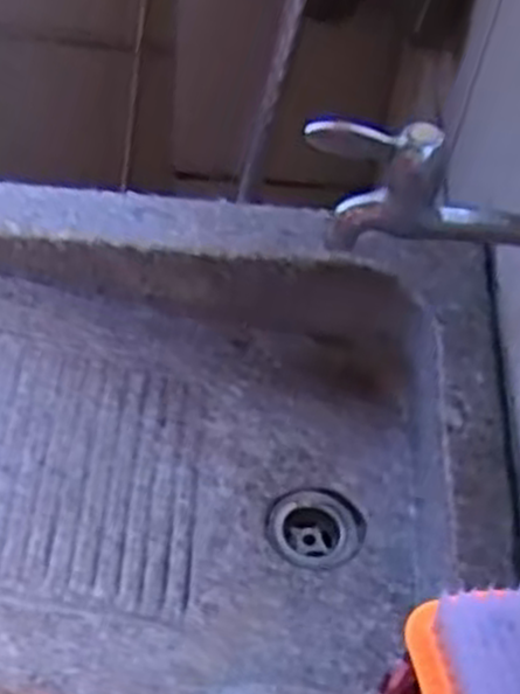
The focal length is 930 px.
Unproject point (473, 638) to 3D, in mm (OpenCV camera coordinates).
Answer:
(85, 116, 361)

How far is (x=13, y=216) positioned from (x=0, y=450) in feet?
0.561

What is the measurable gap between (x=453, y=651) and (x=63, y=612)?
0.263 metres

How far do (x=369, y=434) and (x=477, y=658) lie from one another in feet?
1.107

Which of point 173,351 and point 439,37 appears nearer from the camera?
point 173,351

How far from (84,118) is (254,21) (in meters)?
0.415

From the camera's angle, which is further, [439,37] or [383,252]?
[439,37]

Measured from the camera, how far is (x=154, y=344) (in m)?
0.700

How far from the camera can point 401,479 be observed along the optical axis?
2.141 feet

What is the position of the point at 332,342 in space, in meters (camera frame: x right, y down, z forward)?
(0.054, 0.000, 0.727)

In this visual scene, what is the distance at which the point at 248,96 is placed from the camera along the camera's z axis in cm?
134.2

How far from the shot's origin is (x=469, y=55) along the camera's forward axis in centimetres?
87.5

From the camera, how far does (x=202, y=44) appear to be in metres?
1.311

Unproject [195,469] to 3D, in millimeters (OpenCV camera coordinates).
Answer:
(-45, 86, 640)

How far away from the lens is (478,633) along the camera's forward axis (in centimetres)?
36.1

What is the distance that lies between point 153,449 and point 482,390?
220 mm

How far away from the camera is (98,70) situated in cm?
150.8

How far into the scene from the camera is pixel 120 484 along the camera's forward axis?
2.016 ft

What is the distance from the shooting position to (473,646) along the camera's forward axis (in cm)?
35.9

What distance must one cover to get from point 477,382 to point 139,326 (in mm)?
253
